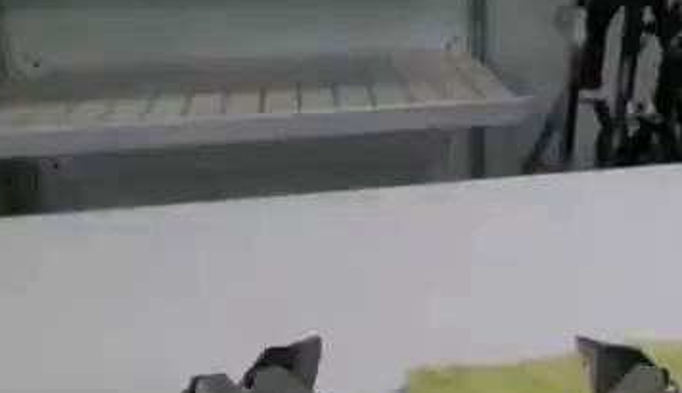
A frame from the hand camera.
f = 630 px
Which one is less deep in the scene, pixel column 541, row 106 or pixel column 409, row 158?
Pixel column 541, row 106.
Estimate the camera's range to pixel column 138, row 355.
Depth: 341 millimeters.
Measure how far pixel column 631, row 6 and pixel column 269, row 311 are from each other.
961 millimeters
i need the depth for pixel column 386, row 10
About 1269 millimeters from the camera.
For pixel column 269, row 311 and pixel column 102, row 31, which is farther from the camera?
Pixel column 102, row 31 is deeper.
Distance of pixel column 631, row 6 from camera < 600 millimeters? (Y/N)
N
